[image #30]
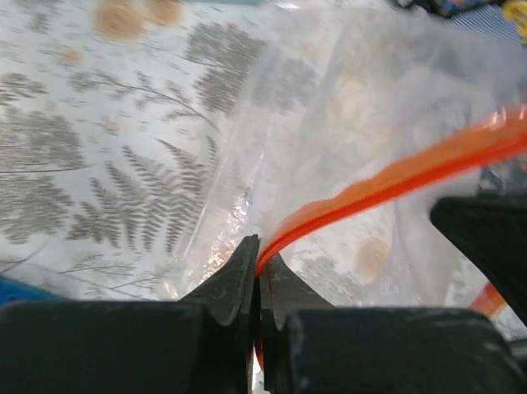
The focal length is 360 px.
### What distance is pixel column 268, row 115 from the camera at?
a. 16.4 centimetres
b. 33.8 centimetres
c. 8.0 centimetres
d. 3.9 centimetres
b. 33.8 centimetres

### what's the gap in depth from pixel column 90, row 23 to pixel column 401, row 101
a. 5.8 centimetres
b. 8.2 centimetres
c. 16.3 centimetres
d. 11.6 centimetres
b. 8.2 centimetres

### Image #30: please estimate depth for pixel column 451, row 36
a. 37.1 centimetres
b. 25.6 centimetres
a. 37.1 centimetres

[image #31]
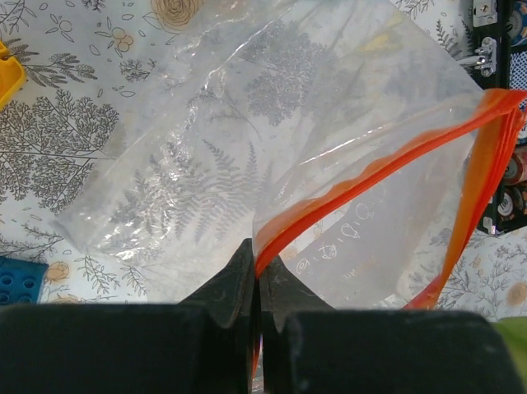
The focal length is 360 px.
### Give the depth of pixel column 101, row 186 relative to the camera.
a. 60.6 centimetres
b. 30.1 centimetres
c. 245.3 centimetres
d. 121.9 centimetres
b. 30.1 centimetres

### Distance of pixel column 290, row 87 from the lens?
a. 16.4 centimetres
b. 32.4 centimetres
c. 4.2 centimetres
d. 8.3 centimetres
b. 32.4 centimetres

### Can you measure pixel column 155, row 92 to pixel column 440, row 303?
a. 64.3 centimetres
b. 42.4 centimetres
b. 42.4 centimetres

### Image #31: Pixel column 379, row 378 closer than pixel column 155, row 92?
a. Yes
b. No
a. Yes

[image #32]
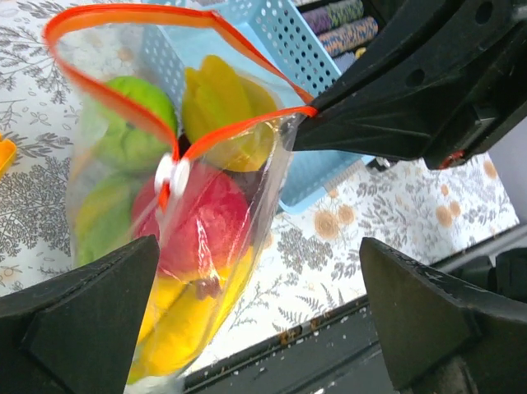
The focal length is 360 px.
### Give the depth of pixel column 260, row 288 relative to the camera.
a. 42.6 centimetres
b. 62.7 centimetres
a. 42.6 centimetres

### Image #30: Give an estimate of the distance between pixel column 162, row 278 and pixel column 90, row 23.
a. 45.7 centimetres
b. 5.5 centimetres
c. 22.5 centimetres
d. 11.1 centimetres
c. 22.5 centimetres

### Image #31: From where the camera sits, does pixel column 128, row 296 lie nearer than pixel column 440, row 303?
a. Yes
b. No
a. Yes

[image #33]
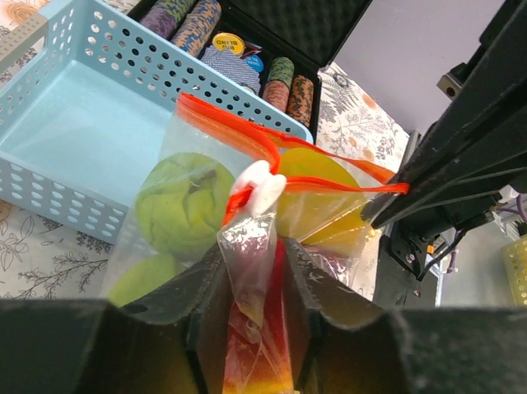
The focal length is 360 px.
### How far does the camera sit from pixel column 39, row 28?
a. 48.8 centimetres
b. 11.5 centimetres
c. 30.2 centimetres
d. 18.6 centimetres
c. 30.2 centimetres

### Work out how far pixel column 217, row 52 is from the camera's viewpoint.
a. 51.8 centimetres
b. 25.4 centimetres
a. 51.8 centimetres

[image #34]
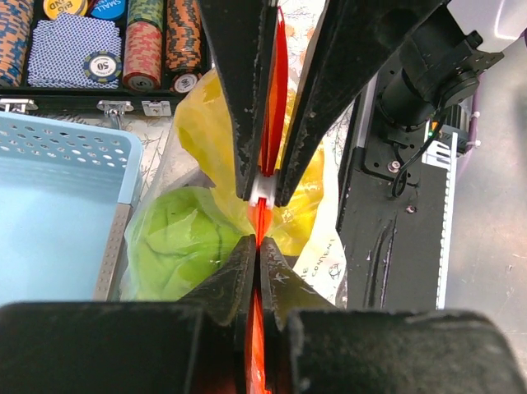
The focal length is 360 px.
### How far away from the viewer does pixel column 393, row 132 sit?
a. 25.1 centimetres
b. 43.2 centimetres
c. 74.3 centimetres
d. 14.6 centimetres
b. 43.2 centimetres

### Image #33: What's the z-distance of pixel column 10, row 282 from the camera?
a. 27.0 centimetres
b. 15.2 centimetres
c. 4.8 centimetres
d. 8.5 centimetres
a. 27.0 centimetres

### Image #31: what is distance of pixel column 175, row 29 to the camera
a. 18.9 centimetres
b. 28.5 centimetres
b. 28.5 centimetres

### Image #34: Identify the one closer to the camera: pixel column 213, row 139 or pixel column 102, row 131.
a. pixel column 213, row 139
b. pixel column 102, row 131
a. pixel column 213, row 139

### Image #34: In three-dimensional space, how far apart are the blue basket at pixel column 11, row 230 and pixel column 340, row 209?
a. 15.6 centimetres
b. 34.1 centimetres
b. 34.1 centimetres

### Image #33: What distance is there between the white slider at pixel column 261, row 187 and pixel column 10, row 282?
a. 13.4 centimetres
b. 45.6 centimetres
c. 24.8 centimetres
c. 24.8 centimetres

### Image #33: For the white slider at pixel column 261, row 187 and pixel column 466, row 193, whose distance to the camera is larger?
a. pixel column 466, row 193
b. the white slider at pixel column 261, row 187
a. pixel column 466, row 193

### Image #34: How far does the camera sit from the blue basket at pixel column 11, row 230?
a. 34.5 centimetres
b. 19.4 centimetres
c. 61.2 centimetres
a. 34.5 centimetres

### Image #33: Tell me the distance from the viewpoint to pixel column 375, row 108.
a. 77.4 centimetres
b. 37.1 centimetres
a. 77.4 centimetres

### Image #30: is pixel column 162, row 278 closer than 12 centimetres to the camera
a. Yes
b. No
b. No

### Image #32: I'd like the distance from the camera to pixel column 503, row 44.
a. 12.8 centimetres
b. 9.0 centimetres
a. 12.8 centimetres

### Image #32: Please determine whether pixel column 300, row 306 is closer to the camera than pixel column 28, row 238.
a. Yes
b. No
b. No

